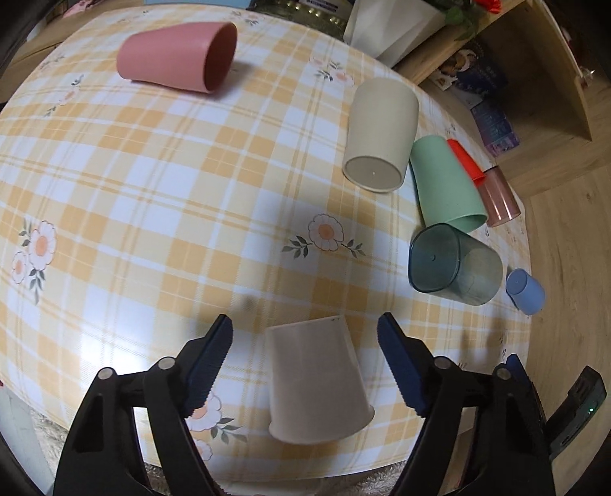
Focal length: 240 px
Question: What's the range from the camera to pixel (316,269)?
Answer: Close to 17.4 cm.

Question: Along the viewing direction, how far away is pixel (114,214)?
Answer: Pixel (114,214) sits about 12.4 cm away.

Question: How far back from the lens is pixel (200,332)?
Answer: Depth: 13.5 cm.

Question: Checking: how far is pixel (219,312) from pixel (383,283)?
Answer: About 13.5 cm apart.

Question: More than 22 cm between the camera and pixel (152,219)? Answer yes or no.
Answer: No.

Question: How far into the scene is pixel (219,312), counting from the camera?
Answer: Pixel (219,312) sits about 14.2 cm away.

